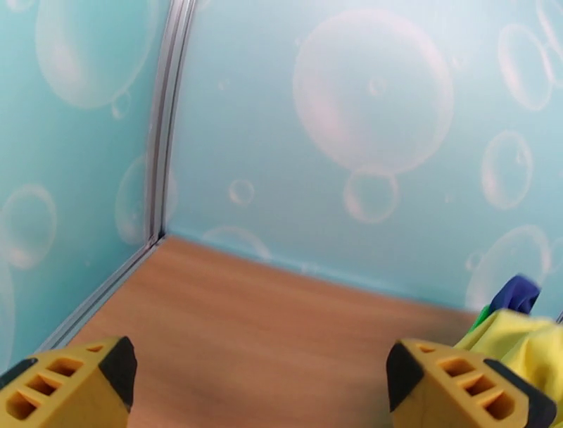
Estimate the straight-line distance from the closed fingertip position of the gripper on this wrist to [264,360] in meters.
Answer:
0.27

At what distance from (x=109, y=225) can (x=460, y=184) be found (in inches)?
23.68

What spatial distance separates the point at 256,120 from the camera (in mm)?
491

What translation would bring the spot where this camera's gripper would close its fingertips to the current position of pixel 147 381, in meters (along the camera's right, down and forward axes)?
(-0.131, 0.132, 0.175)

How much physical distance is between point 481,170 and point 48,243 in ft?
2.27

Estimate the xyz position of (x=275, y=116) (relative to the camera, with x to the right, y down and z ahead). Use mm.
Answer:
(18, -169, 482)

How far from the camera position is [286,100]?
46.8 cm

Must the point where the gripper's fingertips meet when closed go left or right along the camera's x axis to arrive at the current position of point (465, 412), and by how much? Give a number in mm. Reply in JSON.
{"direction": "right", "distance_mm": 45}

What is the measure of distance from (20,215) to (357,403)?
434 mm

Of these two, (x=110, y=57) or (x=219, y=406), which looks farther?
(x=110, y=57)

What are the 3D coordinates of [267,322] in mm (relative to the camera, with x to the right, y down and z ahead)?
(4, 143, 387)

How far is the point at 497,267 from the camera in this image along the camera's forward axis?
0.48 metres

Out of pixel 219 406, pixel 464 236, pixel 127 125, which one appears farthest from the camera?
pixel 464 236

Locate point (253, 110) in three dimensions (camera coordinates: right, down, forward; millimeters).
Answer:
(-19, -182, 485)

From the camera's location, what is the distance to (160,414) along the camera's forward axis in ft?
0.76

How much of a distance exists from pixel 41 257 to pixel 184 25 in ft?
1.42

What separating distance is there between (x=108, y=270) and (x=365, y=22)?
584 millimetres

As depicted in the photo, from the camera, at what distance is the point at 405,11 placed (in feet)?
1.18

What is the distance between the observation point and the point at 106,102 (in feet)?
1.11

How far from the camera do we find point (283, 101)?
47.0 cm

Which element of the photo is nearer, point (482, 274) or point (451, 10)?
point (451, 10)

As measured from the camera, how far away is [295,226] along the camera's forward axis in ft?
1.79

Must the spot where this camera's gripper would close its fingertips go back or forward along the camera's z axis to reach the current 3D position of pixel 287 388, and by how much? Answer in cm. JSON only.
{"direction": "forward", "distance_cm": 19.9}

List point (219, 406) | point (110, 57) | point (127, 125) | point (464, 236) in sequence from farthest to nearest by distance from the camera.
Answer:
point (464, 236), point (127, 125), point (110, 57), point (219, 406)

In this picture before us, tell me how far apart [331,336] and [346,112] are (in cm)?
34.7

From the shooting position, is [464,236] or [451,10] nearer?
[451,10]

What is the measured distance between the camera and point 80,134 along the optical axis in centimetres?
31.0
